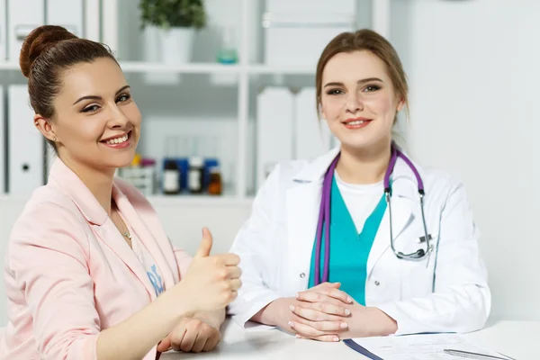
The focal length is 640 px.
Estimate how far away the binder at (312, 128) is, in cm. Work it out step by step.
Opposite edges: (311, 87), (311, 158)
True size ≈ 30.0 cm
Size in the image = 158 - 87 = 71 px
Distance = focal length × true size / size in the image = 640 × 30.0 / 71 = 270.4 cm
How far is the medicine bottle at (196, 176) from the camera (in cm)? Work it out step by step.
Opposite edges: (196, 156), (194, 193)
True size ≈ 16.3 cm
Size in the image = √((196 - 194)² + (193 - 156)²) = 37 px
Distance = focal length × true size / size in the image = 640 × 16.3 / 37 = 281.9 cm
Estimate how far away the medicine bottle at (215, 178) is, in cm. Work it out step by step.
Opposite edges: (215, 166), (215, 195)
True size ≈ 13.0 cm
Size in the image = 195 - 166 = 29 px
Distance = focal length × true size / size in the image = 640 × 13.0 / 29 = 286.9 cm
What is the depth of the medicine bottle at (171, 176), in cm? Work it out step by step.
Opposite edges: (170, 159), (171, 194)
True size ≈ 15.3 cm
Size in the image = √((171 - 170)² + (194 - 159)²) = 35 px
Distance = focal length × true size / size in the image = 640 × 15.3 / 35 = 279.8 cm
